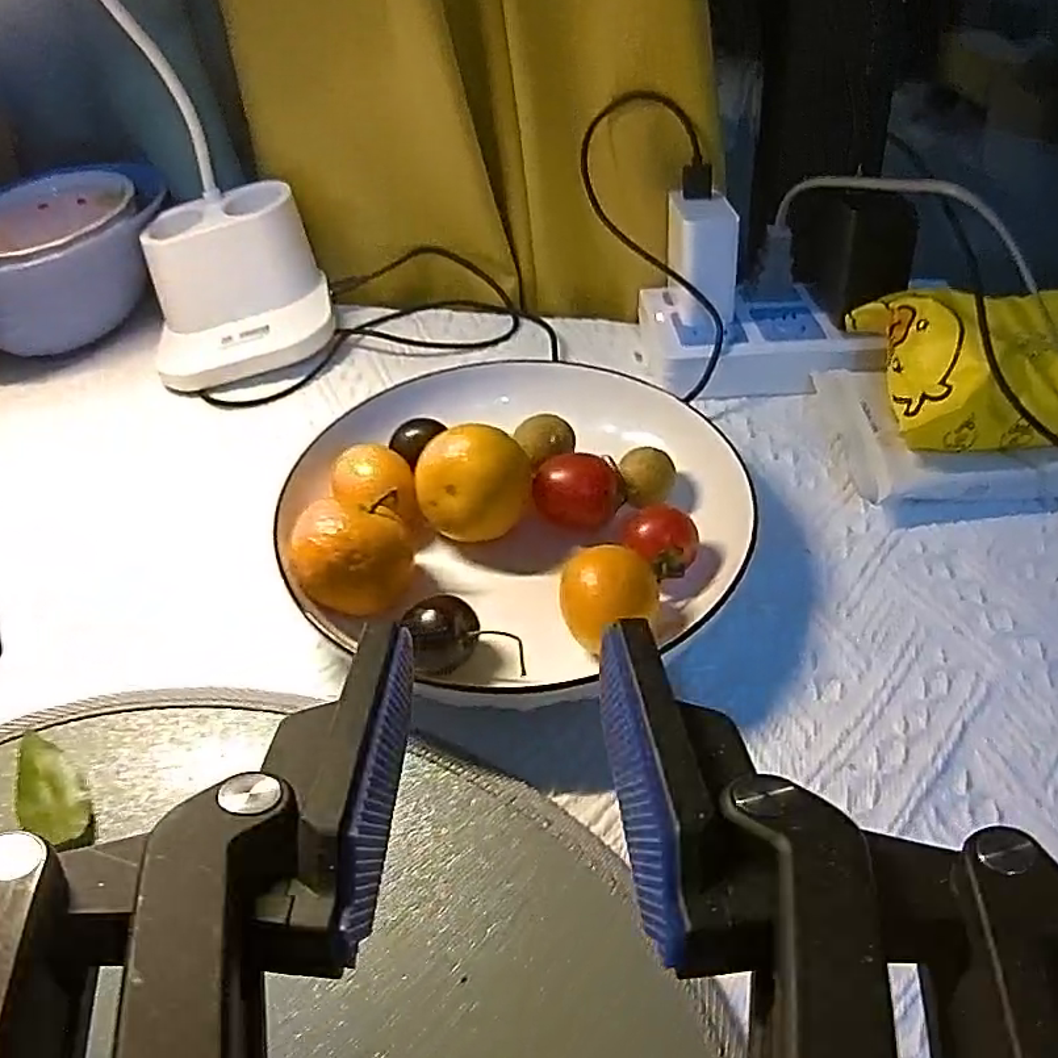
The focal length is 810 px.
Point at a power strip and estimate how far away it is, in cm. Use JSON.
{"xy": [774, 350], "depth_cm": 37.6}
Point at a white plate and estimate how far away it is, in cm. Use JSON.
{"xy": [511, 581], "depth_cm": 29.3}
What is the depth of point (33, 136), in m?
0.48
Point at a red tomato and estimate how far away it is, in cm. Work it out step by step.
Position in the image: (577, 492)
Edges: (532, 491), (622, 491)
Apparent size = 622 - 532 = 90 px
Physical size ≈ 3.3 cm
Distance from the camera = focal length * physical size / apparent size = 810 * 3.3 / 90 = 29.7 cm
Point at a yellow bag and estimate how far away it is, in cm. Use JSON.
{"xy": [949, 409], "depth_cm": 29.6}
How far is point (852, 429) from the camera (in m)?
0.34
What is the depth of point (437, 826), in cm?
22.0
